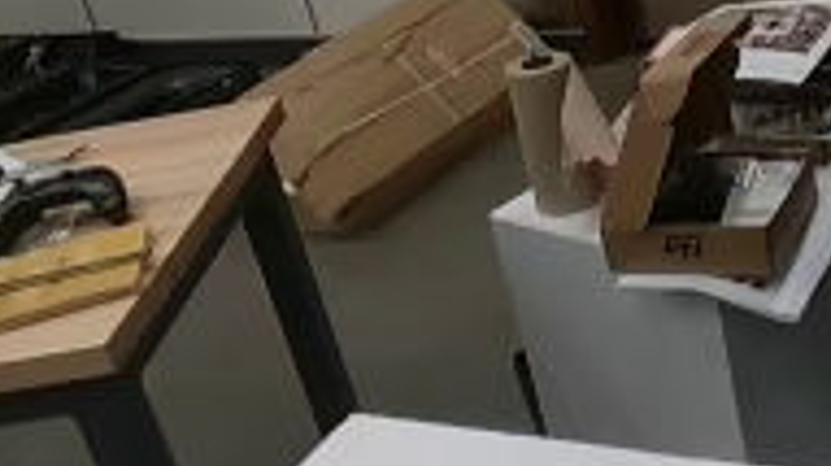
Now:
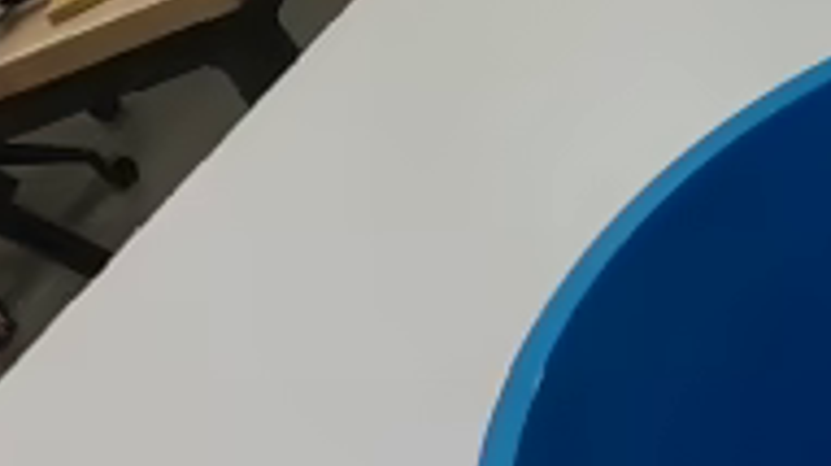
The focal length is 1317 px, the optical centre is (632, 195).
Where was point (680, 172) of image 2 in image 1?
out of view
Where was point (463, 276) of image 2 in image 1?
out of view
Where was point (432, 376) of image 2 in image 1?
out of view
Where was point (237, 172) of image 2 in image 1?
out of view
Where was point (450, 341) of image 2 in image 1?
out of view
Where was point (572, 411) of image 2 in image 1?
out of view
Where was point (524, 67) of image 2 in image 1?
out of view
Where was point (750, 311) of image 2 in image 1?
out of view
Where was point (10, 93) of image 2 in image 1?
out of view
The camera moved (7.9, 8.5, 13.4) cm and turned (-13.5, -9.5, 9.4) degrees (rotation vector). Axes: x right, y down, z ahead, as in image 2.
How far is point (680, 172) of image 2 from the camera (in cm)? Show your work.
Same point in image 1: out of view, so can't triangulate
Depth ≈ 22.4 cm
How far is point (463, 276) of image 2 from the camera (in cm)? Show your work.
Same point in image 1: out of view, so can't triangulate
Depth ≈ 40.9 cm
